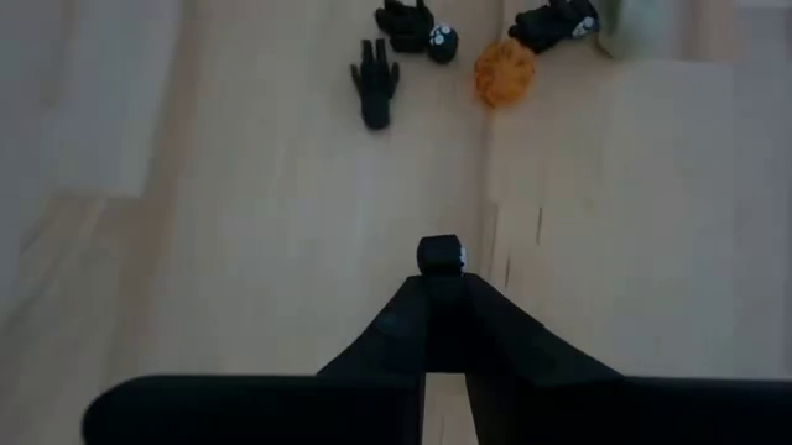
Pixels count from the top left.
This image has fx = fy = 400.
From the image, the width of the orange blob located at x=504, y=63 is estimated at 2 cm.
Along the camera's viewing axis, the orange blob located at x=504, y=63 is 15 cm out.
